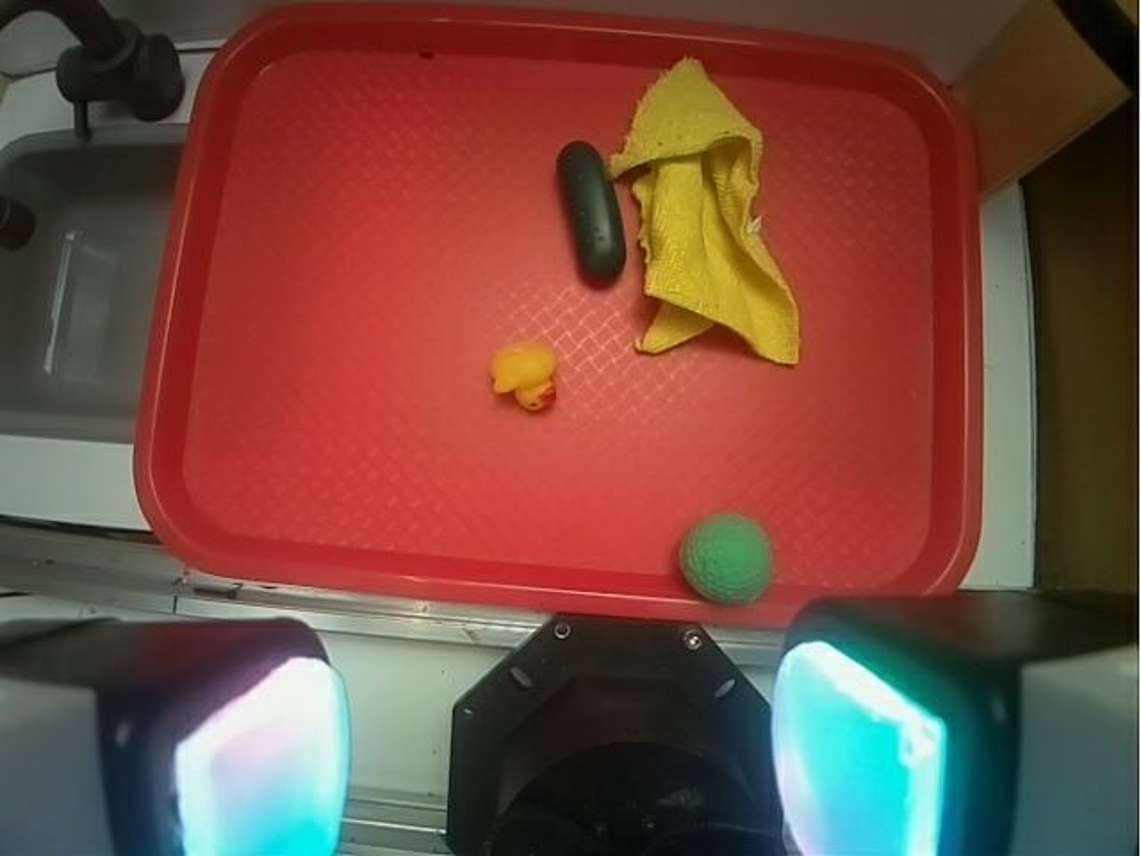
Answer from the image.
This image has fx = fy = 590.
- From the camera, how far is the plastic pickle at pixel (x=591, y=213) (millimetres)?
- Around 284 mm.
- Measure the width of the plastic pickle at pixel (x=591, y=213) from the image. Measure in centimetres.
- I'd put it at 2.6 cm.
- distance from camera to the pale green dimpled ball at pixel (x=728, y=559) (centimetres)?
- Close to 25.7 cm.
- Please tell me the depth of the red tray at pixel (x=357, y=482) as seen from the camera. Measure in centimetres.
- The red tray at pixel (x=357, y=482) sits about 28.8 cm away.
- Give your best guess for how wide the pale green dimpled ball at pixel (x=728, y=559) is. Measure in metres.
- It measures about 0.041 m.
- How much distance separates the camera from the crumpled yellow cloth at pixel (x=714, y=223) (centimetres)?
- About 28.9 cm.
